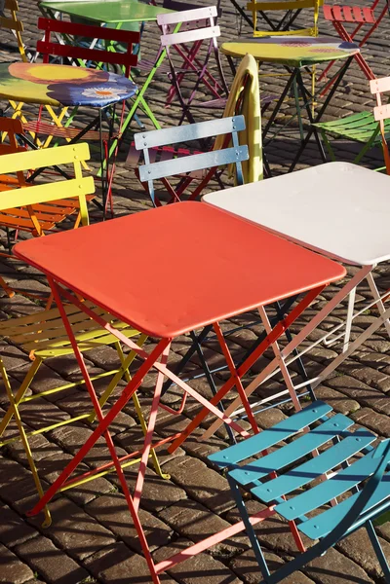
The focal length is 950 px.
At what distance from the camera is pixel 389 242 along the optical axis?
4105 mm

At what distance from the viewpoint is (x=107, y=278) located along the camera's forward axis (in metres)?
3.74

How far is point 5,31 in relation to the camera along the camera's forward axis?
13438 millimetres

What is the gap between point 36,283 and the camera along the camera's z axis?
6363 mm

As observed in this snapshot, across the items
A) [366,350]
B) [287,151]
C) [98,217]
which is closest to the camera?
[366,350]

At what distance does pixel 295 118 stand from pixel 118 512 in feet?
21.5

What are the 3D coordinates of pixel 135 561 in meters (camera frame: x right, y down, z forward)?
(-0.25, 1.11, 3.92)

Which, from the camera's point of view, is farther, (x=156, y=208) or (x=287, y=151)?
(x=287, y=151)

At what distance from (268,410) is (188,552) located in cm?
145

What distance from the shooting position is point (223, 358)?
18.1 ft

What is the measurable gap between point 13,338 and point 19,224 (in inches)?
60.0

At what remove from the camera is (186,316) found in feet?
11.2

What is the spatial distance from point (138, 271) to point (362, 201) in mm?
1343

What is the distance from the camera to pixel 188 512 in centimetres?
423

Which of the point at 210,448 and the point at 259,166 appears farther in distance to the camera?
the point at 259,166

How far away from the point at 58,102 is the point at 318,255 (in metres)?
3.18

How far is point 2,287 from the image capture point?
628 cm

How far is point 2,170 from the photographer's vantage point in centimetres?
443

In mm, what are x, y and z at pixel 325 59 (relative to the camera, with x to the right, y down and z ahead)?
(1055, -1885, 7703)

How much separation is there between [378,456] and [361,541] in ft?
4.08

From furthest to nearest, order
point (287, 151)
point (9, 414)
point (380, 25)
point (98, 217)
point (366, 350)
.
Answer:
point (380, 25)
point (287, 151)
point (98, 217)
point (366, 350)
point (9, 414)

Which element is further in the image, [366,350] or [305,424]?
[366,350]

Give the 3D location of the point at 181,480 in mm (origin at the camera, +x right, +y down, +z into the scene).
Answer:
(-62, 884, 4453)
